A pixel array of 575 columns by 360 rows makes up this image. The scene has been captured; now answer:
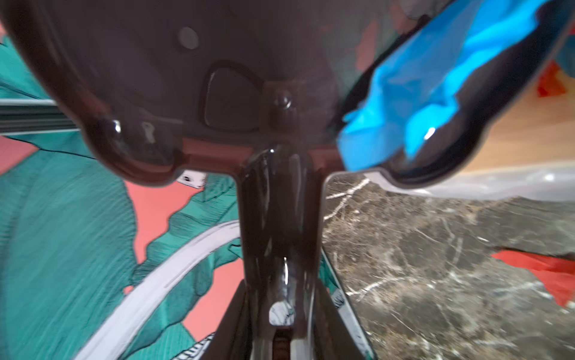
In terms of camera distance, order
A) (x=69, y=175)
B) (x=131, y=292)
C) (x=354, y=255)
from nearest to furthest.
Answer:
(x=131, y=292)
(x=69, y=175)
(x=354, y=255)

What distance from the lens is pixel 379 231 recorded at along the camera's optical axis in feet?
1.288

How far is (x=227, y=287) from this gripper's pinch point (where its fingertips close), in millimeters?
359

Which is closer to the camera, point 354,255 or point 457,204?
point 457,204

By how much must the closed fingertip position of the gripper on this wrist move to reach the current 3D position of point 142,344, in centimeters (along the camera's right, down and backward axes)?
(-20.8, 18.8, -20.8)

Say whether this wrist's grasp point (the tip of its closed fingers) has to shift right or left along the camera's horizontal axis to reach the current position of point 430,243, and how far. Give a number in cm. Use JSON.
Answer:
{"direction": "right", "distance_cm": 24.7}

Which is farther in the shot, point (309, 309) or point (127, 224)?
point (127, 224)

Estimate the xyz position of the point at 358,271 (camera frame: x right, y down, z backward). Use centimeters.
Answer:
(17.0, 20.0, -44.5)

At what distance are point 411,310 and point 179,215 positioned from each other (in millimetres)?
479

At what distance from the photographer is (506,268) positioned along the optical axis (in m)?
0.274

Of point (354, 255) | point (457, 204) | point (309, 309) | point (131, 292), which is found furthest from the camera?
point (354, 255)

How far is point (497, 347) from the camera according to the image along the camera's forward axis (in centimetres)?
29.8

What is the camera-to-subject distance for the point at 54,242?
0.300m

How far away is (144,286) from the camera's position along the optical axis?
0.332m

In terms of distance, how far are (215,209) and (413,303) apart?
0.428 meters

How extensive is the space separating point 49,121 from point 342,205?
565mm

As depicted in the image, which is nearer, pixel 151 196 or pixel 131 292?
pixel 131 292

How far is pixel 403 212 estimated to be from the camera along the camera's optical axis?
1.165ft

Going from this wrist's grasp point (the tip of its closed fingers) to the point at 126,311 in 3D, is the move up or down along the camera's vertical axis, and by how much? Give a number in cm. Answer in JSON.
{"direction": "down", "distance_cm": 14.5}

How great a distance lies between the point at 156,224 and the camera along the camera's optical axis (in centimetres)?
38.1

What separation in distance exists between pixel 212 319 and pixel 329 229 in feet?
0.957

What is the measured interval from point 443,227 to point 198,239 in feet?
1.430

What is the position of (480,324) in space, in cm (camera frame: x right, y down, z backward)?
(30.3, 21.3, -30.6)

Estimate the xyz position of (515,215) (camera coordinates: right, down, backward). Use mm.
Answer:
(301, 50, -259)

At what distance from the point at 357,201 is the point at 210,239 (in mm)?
312

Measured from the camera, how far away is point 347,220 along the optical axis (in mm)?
441

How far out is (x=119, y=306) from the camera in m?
0.306
